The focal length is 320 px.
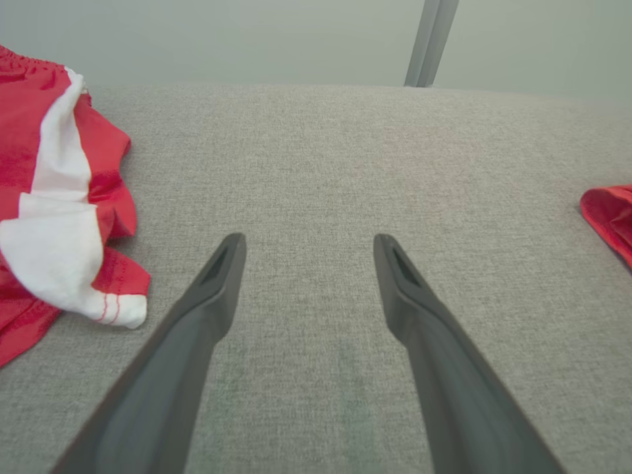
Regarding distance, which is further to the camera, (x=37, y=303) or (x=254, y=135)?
(x=254, y=135)

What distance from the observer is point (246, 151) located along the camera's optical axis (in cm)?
22.7

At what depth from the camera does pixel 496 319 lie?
15.6 cm

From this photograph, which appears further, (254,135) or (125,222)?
(254,135)

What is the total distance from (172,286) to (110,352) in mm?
37

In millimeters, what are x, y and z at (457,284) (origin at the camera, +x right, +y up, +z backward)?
(71, -24, -167)

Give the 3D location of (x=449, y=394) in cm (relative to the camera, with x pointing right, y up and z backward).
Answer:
(2.6, -3.1, -6.4)

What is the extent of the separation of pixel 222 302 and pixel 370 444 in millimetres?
82

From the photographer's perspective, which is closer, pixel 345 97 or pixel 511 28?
pixel 345 97

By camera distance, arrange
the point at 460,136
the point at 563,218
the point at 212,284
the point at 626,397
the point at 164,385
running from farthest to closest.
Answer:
the point at 460,136 > the point at 563,218 > the point at 626,397 > the point at 212,284 > the point at 164,385

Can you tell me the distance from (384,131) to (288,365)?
194 millimetres

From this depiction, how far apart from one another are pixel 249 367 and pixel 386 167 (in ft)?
0.51

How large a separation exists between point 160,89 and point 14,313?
0.759 ft

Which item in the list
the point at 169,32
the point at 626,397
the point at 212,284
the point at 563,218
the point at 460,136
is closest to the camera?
the point at 212,284

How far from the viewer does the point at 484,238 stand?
18.8 cm

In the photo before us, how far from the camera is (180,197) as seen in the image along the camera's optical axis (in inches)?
7.55

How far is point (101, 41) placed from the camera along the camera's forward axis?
0.51 meters

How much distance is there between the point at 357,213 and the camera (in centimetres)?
19.2

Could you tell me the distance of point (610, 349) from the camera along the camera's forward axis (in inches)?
5.92

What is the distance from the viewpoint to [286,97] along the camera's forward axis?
0.942 feet

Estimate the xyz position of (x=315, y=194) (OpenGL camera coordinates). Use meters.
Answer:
(-0.001, 0.026, -0.201)

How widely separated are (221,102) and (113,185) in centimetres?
13.2

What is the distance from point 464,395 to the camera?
63 mm
